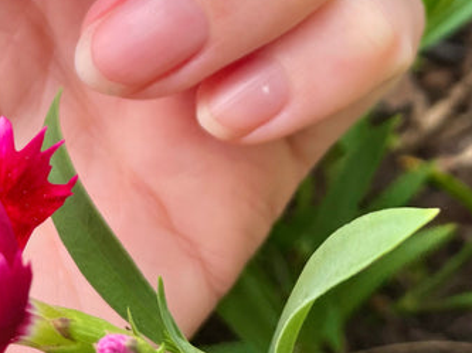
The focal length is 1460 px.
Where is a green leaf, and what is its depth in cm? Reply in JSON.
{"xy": [101, 244], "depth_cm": 17.2}
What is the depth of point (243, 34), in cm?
19.6
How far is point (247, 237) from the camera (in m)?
0.219
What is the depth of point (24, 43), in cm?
22.2
